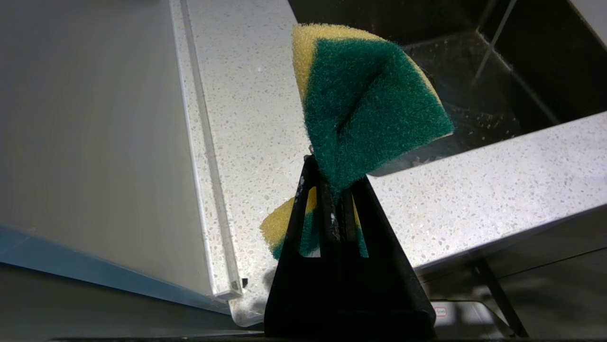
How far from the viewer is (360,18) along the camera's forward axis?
2.098 ft

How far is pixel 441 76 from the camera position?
2.285ft

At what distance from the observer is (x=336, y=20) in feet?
2.065

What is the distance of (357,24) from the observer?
650 millimetres

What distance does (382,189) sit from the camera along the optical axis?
1.079ft

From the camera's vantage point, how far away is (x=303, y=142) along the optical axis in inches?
14.19

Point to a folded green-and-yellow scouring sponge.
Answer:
[369,104]
